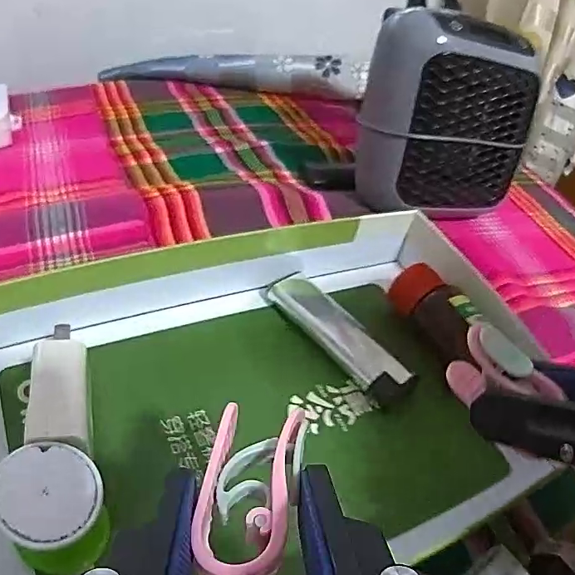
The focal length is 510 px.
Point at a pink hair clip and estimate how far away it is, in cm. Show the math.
Pixel: (268, 521)
Opposite edges: (200, 488), (288, 506)
Size in the image = √((288 − 200)² + (506 − 488)²) = 90 px
Actual size ≈ 2.1 cm
Depth = focal length × actual size ÷ size in the image = 510 × 2.1 ÷ 90 = 11.9 cm
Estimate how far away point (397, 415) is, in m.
0.204
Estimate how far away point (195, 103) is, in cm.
39.2
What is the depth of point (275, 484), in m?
0.116
